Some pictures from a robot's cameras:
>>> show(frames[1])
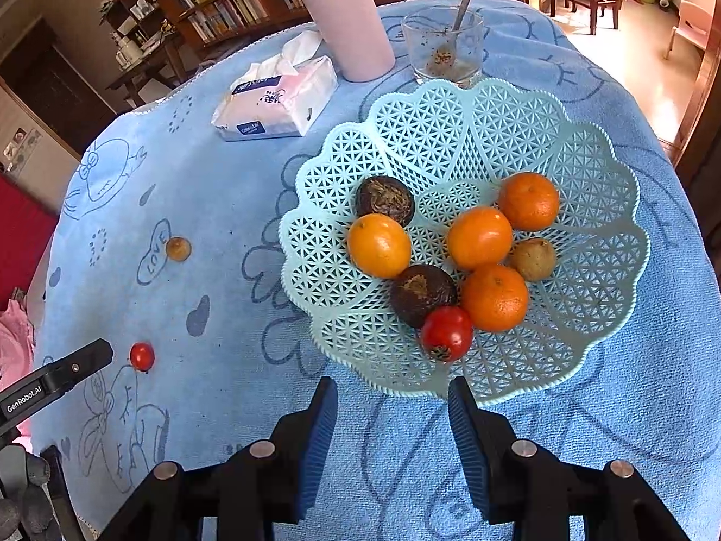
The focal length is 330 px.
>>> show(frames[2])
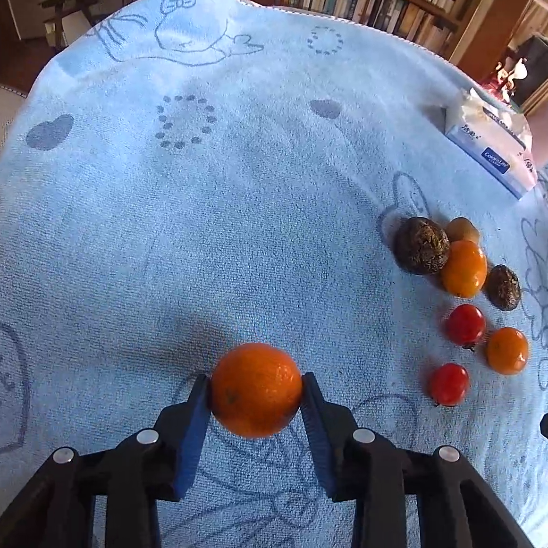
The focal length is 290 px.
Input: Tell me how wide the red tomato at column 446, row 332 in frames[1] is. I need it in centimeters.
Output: 2.7 centimeters
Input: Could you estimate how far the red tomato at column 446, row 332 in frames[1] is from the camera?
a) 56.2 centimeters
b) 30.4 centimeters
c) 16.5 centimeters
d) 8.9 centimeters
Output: c
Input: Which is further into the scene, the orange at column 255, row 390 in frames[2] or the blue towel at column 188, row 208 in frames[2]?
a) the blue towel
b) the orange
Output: a
